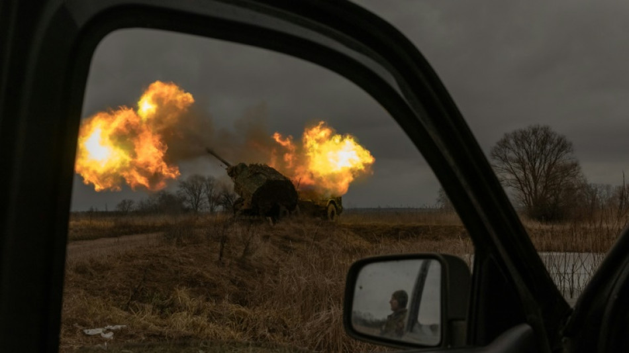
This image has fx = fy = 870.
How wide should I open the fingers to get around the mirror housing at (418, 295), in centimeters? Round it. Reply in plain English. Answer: The width of the mirror housing at (418, 295) is 24 cm.
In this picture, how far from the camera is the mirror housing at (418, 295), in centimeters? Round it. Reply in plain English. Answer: From where the picture was taken, the mirror housing at (418, 295) is about 167 cm away.
